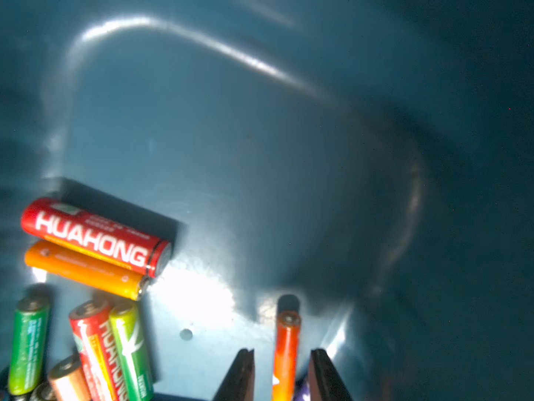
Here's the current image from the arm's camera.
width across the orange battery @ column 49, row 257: 1 centimeter
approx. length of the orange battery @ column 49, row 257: 4 centimeters
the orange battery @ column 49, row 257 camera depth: 9 centimeters
